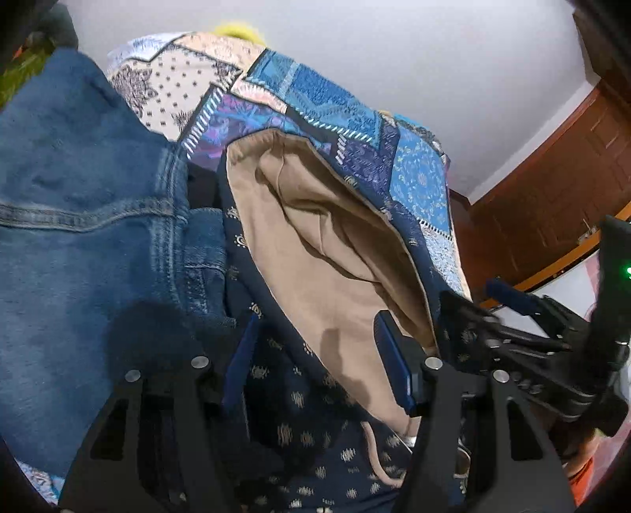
[request] Is the spot at (x=454, y=164) or the spot at (x=316, y=377) the nearer one?
A. the spot at (x=454, y=164)
B. the spot at (x=316, y=377)
[reply] B. the spot at (x=316, y=377)
[request] Which is nearer in depth, the spot at (x=186, y=236) or the spot at (x=462, y=78)?
A. the spot at (x=462, y=78)
B. the spot at (x=186, y=236)
[reply] B. the spot at (x=186, y=236)
[request] How far is the spot at (x=305, y=399) from the spot at (x=462, y=78)?
A. 1503 mm
B. 2119 mm
[reply] A. 1503 mm
